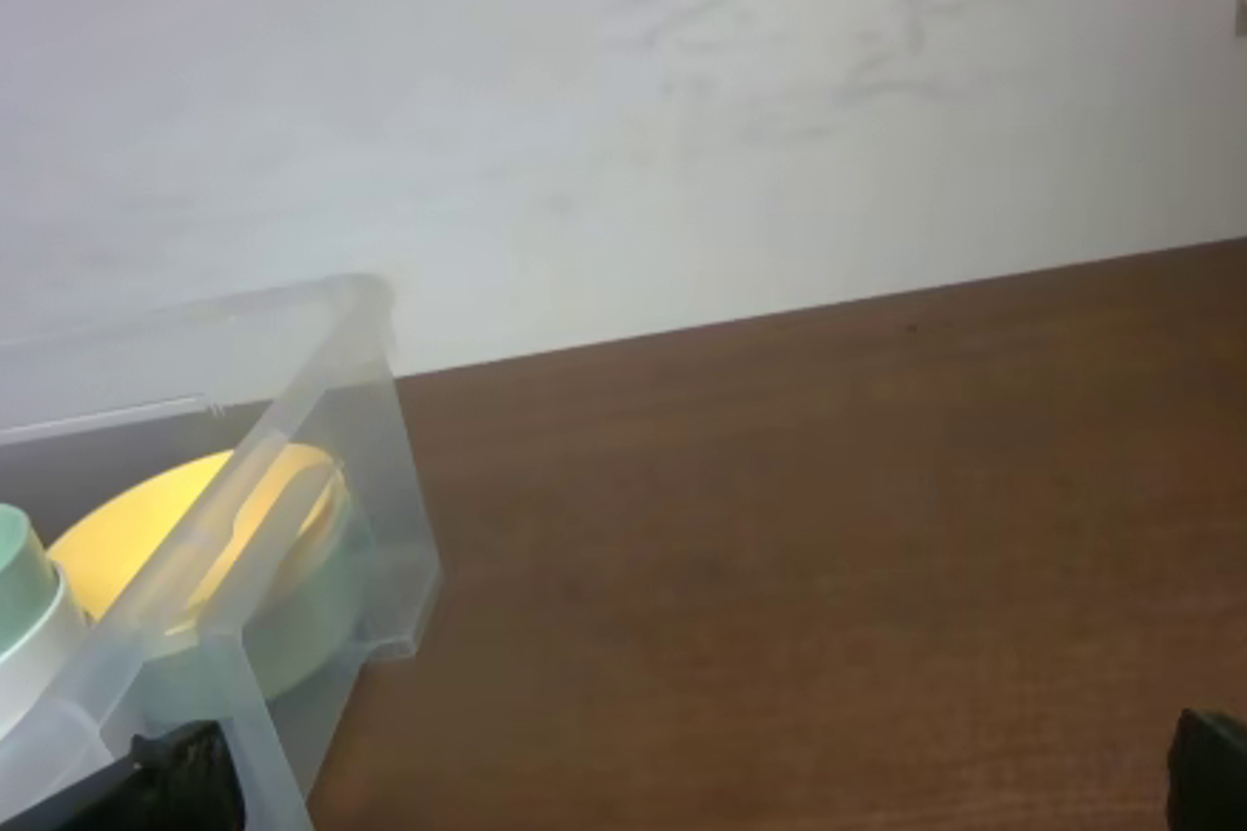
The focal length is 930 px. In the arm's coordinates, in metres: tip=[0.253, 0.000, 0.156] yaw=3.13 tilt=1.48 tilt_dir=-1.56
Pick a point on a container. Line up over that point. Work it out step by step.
Container: at (35, 422)
Going straight down, the gripper lands: below the image
Offset right in the image ~ -0.307 m
Offset up in the image ~ 0.288 m
Image right, in the arm's axes = (cos(yaw), sin(yaw)) = (cos(3.13), sin(3.13)) = (-1.000, 0.012)
Image up, in the arm's axes = (-sin(yaw), cos(yaw)) = (-0.012, -1.000)
Move = offset right * image right + offset up * image up = -0.307 * (-1.000, 0.012) + 0.288 * (-0.012, -1.000) = (0.304, -0.292) m
Target = tip + move = (0.253, 0.000) + (0.304, -0.292) = (0.557, -0.292) m
Distance to move = sqrt(0.304**2 + (-0.292)**2) = 0.422 m
Already lined up (within 0.02 m)? 0.422 >= 0.02, so no
